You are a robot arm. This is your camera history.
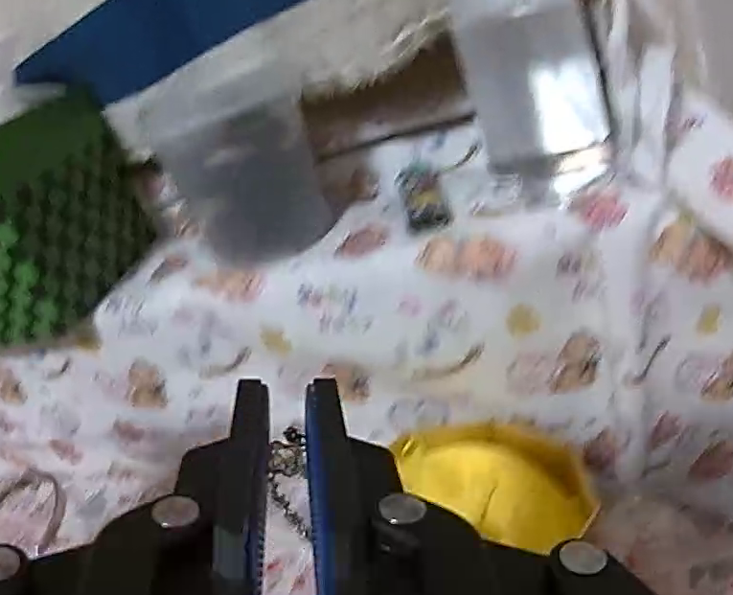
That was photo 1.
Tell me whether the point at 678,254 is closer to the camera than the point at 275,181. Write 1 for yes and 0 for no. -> 1
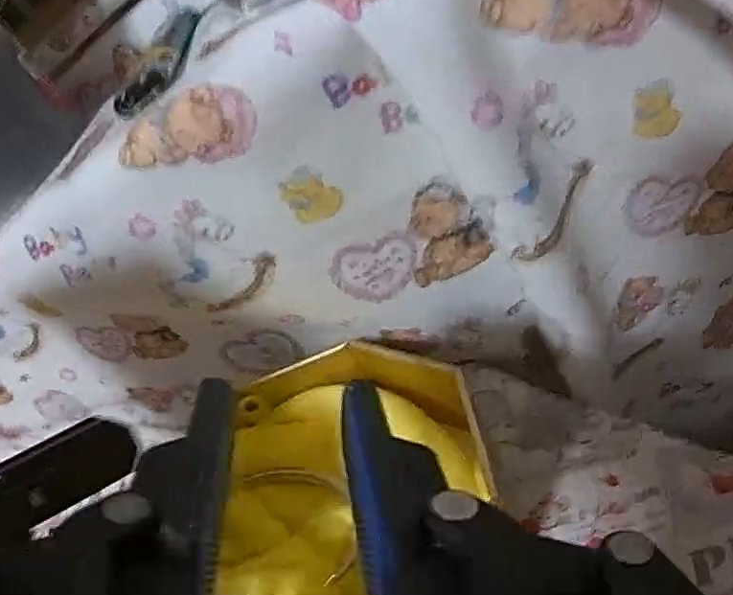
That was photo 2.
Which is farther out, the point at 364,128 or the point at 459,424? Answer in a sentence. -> Between the point at 364,128 and the point at 459,424, the more distant from the lens is the point at 459,424.
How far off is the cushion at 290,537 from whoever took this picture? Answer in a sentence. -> Measured from the camera, the cushion at 290,537 is 18.6 cm away.
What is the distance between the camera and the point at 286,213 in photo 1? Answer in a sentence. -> The depth of the point at 286,213 in photo 1 is 31.2 cm.
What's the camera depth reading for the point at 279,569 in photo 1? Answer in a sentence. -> From the lens, the point at 279,569 in photo 1 is about 30.3 cm away.
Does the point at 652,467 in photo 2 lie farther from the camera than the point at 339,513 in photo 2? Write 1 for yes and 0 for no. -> 0
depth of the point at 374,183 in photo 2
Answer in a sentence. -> The point at 374,183 in photo 2 lies at roughly 16.9 cm from the camera.
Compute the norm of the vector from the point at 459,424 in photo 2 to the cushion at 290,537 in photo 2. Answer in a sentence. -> The cushion at 290,537 in photo 2 lies at a distance from the point at 459,424 in photo 2 of about 6.7 cm.
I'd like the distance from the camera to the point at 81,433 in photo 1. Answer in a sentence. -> The z-distance from the camera to the point at 81,433 in photo 1 is 39.3 cm.
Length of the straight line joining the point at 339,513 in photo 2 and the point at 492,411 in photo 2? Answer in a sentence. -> The point at 339,513 in photo 2 and the point at 492,411 in photo 2 are 6.5 cm apart.
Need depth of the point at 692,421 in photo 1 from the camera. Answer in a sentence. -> The z-distance from the camera to the point at 692,421 in photo 1 is 30.4 cm.
